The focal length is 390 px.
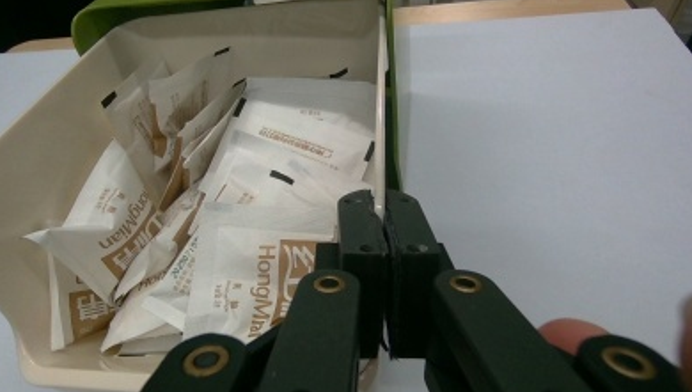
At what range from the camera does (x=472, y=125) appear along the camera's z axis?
278 mm

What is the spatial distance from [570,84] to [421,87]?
4.41 inches

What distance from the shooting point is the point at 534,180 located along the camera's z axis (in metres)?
0.24

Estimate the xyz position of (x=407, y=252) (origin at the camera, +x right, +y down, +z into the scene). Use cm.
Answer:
(1.2, 1.1, 7.6)

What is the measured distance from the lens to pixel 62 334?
0.494 feet

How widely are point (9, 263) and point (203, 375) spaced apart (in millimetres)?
120

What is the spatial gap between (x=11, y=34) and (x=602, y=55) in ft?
4.66

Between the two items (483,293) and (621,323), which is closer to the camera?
(483,293)

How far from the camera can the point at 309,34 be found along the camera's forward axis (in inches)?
7.53

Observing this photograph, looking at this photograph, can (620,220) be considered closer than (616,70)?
Yes

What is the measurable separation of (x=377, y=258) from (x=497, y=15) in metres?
0.42

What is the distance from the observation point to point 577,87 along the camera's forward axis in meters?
0.29

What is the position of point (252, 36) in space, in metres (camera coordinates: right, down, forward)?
(-0.047, -0.080, 0.194)

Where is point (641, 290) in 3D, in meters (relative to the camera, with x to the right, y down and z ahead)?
(0.141, 0.045, 0.183)

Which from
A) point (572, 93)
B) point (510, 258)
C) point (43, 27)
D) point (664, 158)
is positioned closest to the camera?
point (510, 258)

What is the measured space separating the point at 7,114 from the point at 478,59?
0.46 metres

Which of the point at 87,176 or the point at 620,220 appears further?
the point at 620,220

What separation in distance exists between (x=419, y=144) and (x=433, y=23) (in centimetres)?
18.2

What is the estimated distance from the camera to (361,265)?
0.08 m

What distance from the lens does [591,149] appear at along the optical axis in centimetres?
24.7

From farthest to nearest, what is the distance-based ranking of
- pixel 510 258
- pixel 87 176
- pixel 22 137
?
pixel 510 258, pixel 87 176, pixel 22 137

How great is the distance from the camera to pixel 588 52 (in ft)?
1.05

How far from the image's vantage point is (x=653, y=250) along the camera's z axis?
196 millimetres
